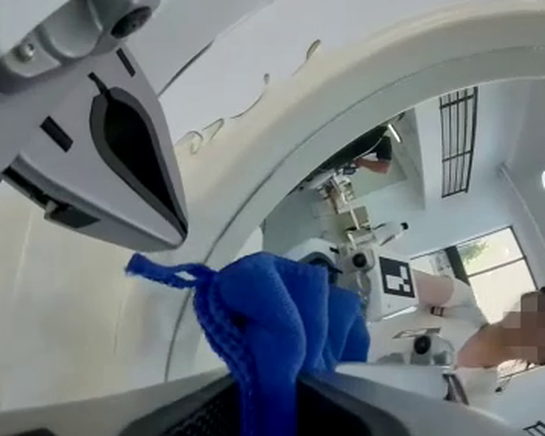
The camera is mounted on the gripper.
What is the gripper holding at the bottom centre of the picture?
A blue cloth
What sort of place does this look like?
It looks like an indoor room with pale walls, seen partly in a mirror with a curved, cream-coloured frame.
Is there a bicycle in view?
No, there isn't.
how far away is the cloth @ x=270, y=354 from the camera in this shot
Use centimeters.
about 7.7cm
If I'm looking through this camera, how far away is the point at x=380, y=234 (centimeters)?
about 574.6cm
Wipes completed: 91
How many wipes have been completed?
91 wipes have been completed.
